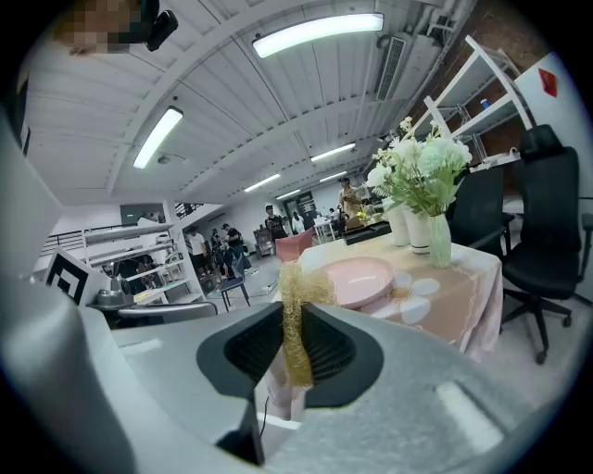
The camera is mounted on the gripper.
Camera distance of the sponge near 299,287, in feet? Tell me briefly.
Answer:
The sponge near 299,287 sits about 0.4 feet away.
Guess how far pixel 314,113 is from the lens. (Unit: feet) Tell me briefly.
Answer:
Roughly 7.0 feet.
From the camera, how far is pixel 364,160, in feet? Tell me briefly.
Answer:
15.0 feet or so.
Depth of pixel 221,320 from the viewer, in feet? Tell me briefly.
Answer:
About 0.2 feet.
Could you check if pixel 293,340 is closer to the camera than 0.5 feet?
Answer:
yep
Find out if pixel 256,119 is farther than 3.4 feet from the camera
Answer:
yep
